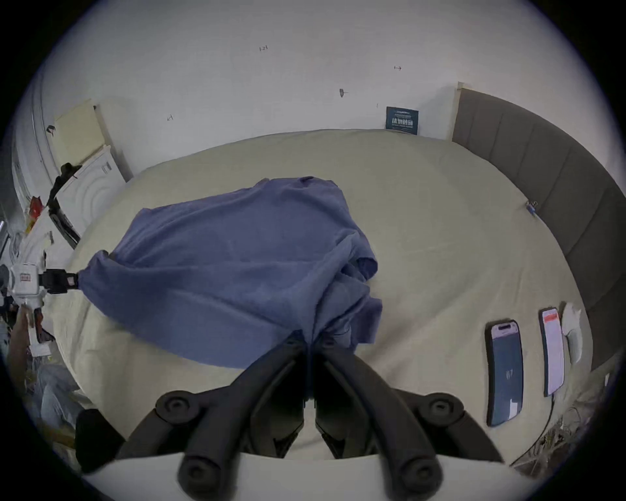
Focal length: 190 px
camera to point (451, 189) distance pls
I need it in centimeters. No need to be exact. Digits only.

35

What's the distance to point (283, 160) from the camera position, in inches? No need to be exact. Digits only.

20

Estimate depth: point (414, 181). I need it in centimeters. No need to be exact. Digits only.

38

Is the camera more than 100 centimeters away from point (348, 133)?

No.

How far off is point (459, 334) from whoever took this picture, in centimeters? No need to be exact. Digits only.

17

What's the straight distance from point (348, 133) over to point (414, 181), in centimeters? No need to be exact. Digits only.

47

